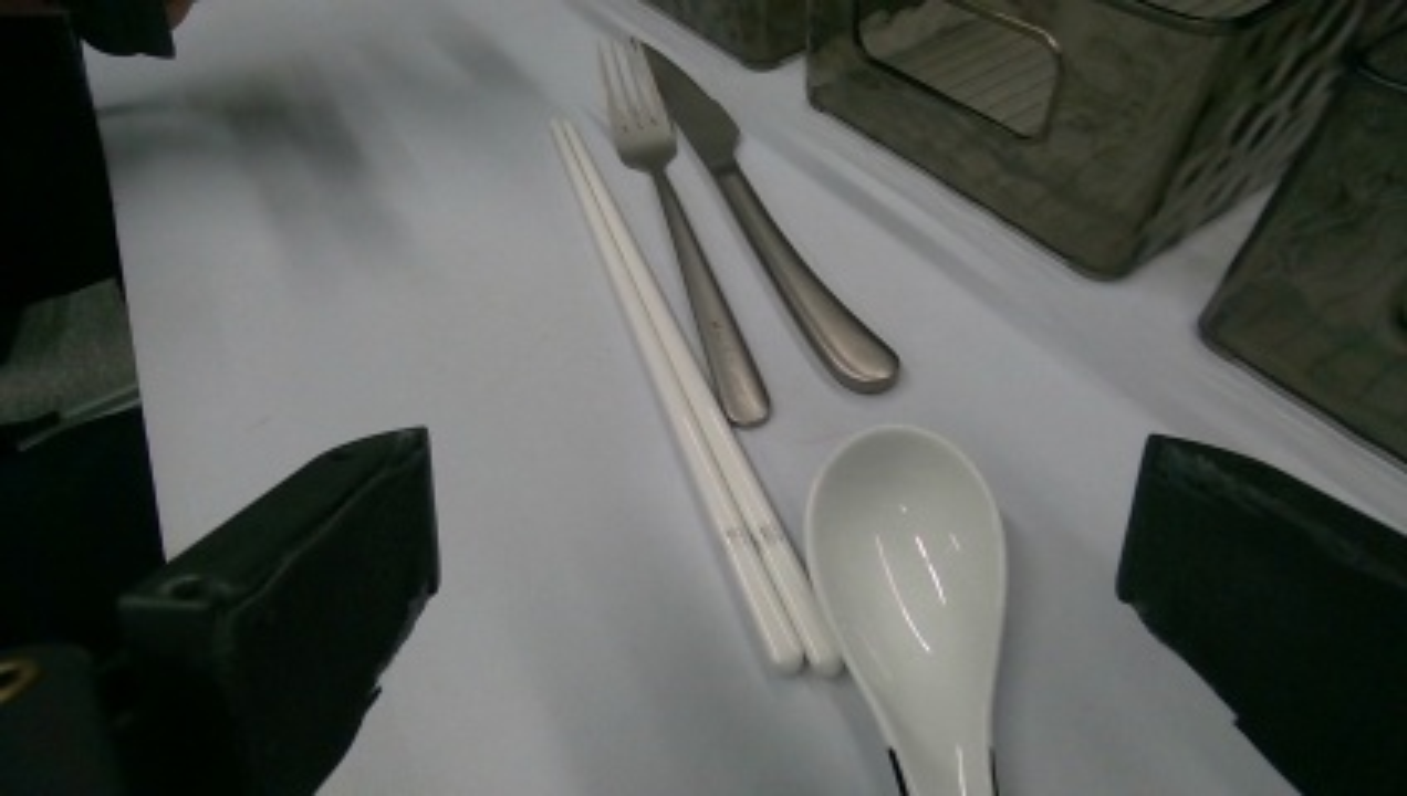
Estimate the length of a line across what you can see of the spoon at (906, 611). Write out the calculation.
True size ~ 3.6 cm
Edge pixels: (824, 611), (1003, 611)
Size in pixels = 1003 - 824 = 179 px
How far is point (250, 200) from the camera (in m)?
0.299
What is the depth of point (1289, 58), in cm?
17.9
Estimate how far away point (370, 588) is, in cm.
7.2
